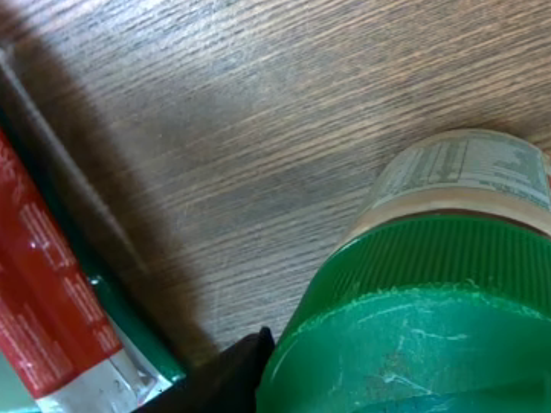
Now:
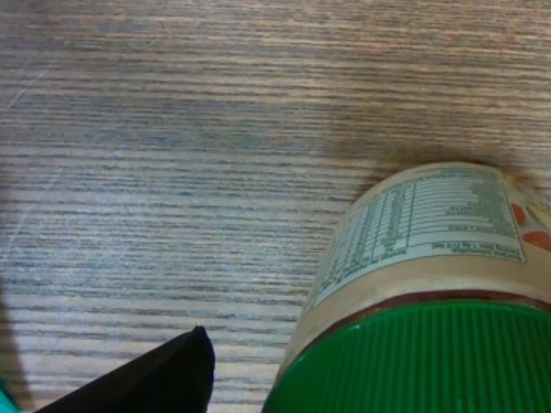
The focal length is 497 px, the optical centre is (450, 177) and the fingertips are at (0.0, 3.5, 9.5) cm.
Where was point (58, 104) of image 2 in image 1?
[211, 204]
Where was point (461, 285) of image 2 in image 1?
[501, 212]
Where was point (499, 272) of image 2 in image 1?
[531, 212]
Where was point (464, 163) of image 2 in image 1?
[508, 134]
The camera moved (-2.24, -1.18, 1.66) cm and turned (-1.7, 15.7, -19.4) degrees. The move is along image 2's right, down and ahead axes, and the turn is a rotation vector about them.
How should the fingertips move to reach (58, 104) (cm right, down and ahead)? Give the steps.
Same point in image 1: (211, 204)
Lens distortion: small
With the camera's turn undone = (211, 204) rotated by (1.7, -15.7, 19.4) degrees = (23, 70)
Shift in x = 23 - 58 = -35 px
Pixels from centre = 23 - 450 = -427 px
Depth = (focal length * move right - pixels from centre * move ahead) / shift = (497 * (-2.24) - (-427) * 1.66) / (-35) = (-1113.28 - (-708.82)) / (-35) = -404.46 / (-35) = 11.6 cm
Right of the camera = (x - centre x) * depth / focal length = (58 - 450) * 11.6 / 497 = -9.1 cm
Down from the camera = (y - centre y) * depth / focal length = (104 - 177) * 11.6 / 497 = -1.7 cm
From the fingertips = (right, down, depth) - fingertips = (-9.1, -1.7, 11.6) - (0.0, 3.5, 9.5) = (-9.1, -5.2, 2.1) cm
Between the fingers? no
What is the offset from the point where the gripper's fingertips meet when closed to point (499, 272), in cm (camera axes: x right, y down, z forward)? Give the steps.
Same point in image 1: (531, 212)
Lens distortion: small
With the camera's turn undone = (531, 212) rotated by (1.7, -15.7, 19.4) degrees = (383, 199)
Shift in x = 383 - 499 = -116 px
Pixels from centre = 383 - 450 = -67 px
Depth = (focal length * move right - pixels from centre * move ahead) / shift = (497 * (-2.24) - (-67) * 1.66) / (-116) = (-1113.28 - (-111.22)) / (-116) = -1002.06 / (-116) = 8.6 cm
Right of the camera = (x - centre x) * depth / focal length = (499 - 450) * 8.6 / 497 = 0.8 cm
Down from the camera = (y - centre y) * depth / focal length = (272 - 177) * 8.6 / 497 = 1.6 cm
From the fingertips = (right, down, depth) - fingertips = (0.8, 1.6, 8.6) - (0.0, 3.5, 9.5) = (0.8, -1.9, -0.9) cm
Between the fingers? no
